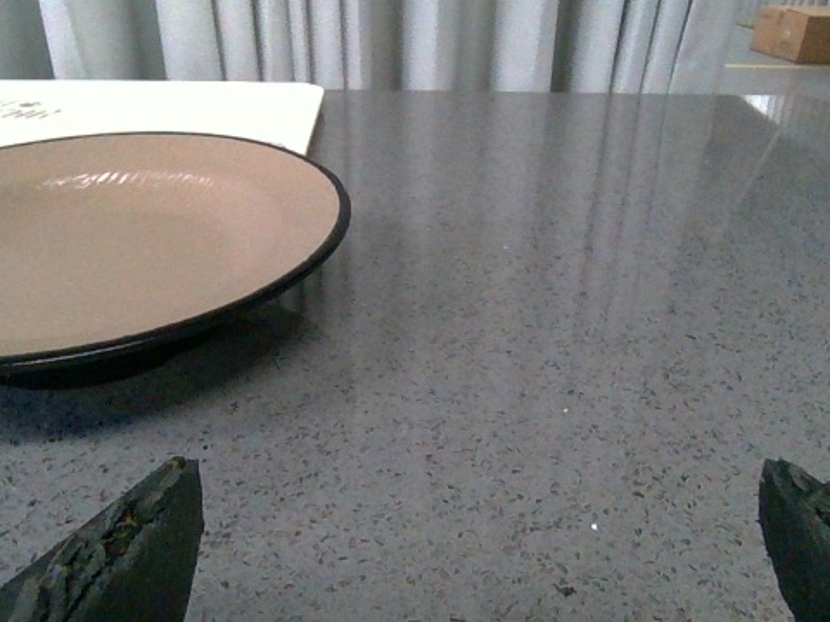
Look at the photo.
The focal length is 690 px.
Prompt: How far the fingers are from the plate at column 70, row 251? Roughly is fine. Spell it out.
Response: Two hundred sixty-seven millimetres

